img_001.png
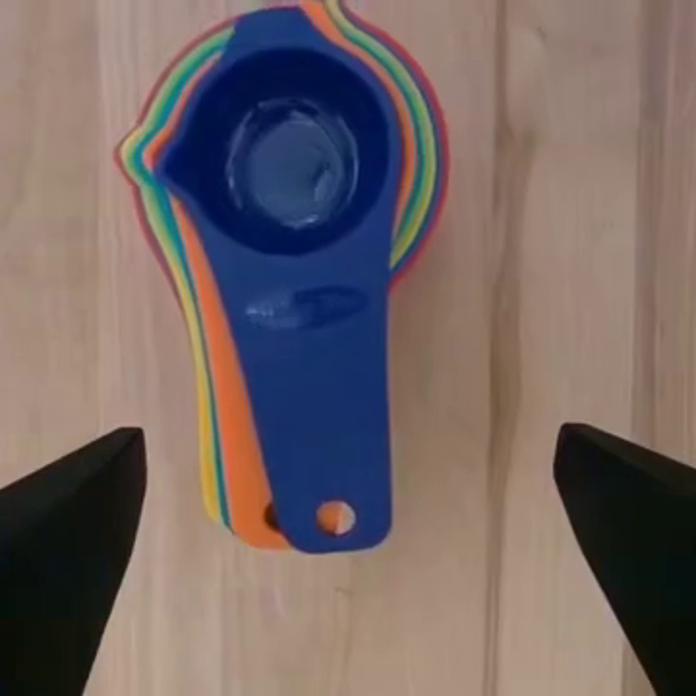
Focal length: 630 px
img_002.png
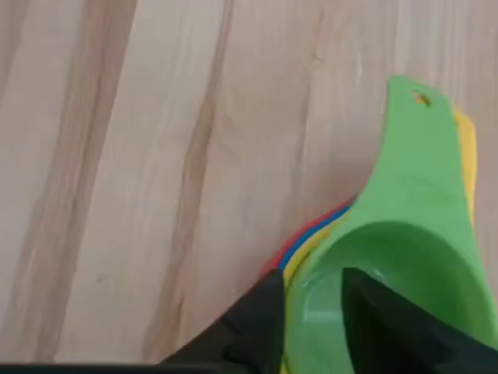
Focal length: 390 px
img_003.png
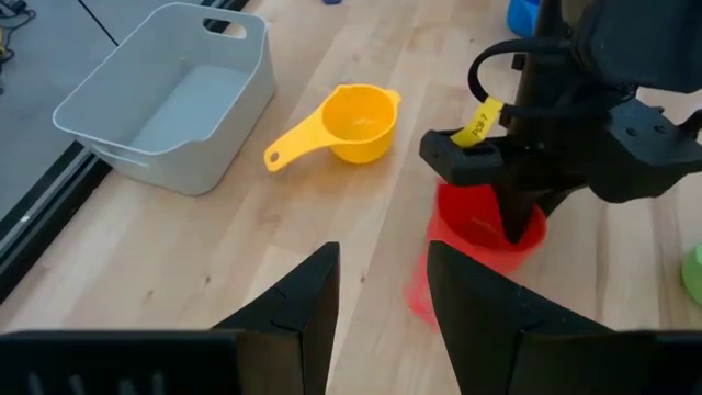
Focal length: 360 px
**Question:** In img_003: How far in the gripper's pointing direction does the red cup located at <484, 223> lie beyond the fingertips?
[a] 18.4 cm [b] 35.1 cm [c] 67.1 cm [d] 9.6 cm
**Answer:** a

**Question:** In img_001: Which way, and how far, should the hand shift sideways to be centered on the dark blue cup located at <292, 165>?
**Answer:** Left by 1.2 cm

